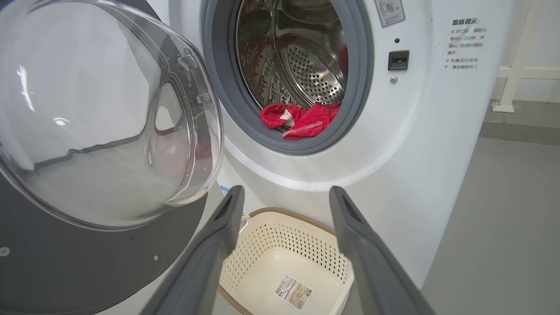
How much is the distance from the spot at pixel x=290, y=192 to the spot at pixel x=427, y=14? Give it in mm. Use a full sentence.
From the spot at pixel x=290, y=192 to the spot at pixel x=427, y=14 it is 379 mm.
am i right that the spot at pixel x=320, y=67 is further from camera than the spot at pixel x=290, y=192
Yes
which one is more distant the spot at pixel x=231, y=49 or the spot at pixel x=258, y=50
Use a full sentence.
Of the spot at pixel x=231, y=49 and the spot at pixel x=258, y=50, the camera is farther from the spot at pixel x=258, y=50.
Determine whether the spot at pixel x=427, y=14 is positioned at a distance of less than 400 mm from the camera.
Yes
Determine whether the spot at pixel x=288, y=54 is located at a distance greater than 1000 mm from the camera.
No
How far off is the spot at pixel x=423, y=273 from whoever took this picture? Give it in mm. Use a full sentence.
The scene depth at the spot at pixel x=423, y=273 is 413 mm.
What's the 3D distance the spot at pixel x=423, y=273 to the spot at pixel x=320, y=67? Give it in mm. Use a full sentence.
The direct distance between the spot at pixel x=423, y=273 and the spot at pixel x=320, y=67 works out to 614 mm.
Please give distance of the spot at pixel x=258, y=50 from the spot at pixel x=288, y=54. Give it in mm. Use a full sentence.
Between the spot at pixel x=258, y=50 and the spot at pixel x=288, y=54, the distance is 103 mm.
